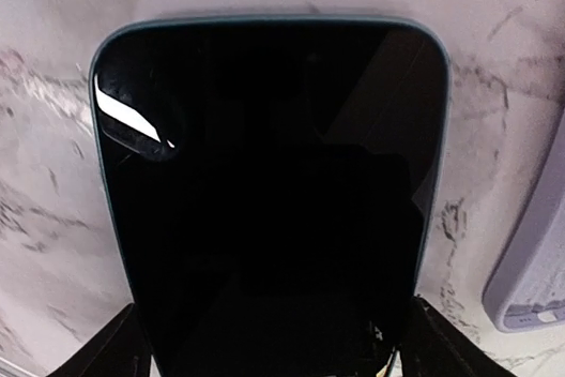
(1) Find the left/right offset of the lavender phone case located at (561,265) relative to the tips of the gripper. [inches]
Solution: right 4 in
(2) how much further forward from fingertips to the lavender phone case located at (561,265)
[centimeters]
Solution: about 1 cm
